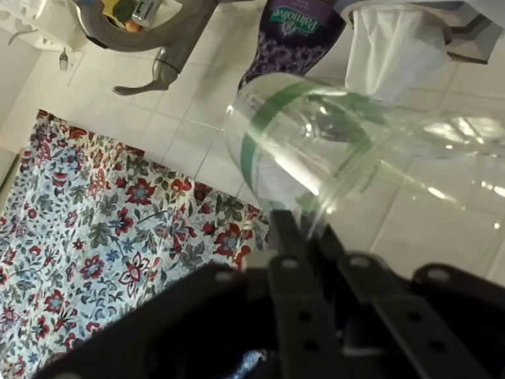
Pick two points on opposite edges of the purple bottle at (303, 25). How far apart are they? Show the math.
Real size ≈ 10.5 cm
Endpoints: (262, 12), (338, 37)
Size in pixels = √((338 - 262)² + (37 - 12)²) = 80 px
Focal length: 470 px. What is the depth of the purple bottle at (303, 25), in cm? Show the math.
Distance = focal length × real size / size in pixels = 470 × 10.5 / 80 = 61.7 cm
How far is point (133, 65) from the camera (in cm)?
122.6
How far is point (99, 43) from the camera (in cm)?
72.9
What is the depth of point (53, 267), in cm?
88.4
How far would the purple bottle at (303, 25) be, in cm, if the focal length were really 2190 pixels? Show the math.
Distance = focal length × real size / size in pixels = 2190 × 10.5 / 80 = 287.4 cm
